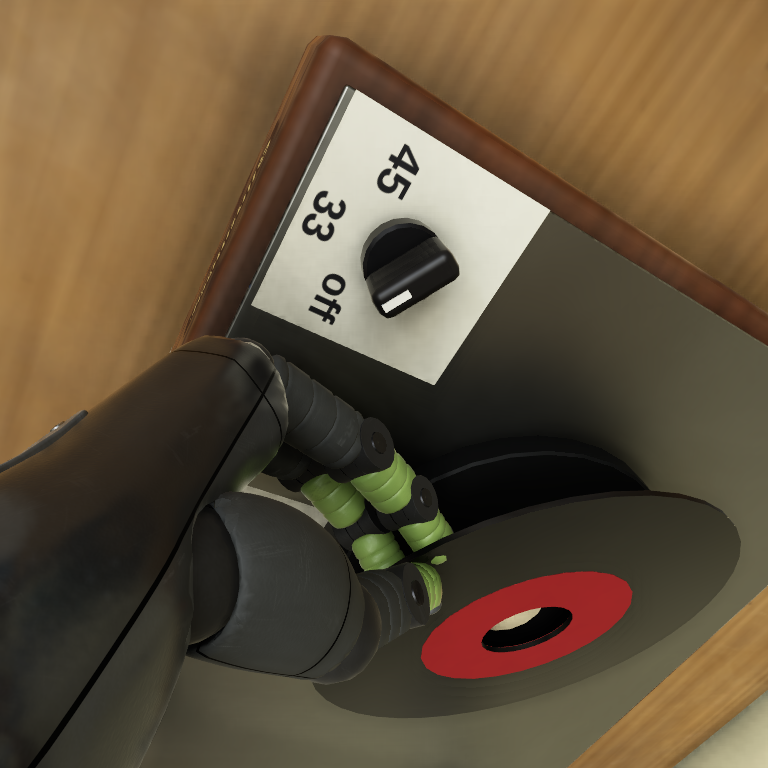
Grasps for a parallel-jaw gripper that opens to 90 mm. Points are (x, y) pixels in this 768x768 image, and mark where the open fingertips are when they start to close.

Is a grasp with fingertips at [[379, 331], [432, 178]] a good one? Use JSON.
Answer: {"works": true}

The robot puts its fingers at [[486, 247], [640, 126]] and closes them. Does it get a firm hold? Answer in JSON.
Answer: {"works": false, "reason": "misses"}

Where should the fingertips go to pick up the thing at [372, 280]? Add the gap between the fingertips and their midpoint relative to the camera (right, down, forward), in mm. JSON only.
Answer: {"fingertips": [[361, 195], [428, 303]], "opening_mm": 40, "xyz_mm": [4, -40, 179]}

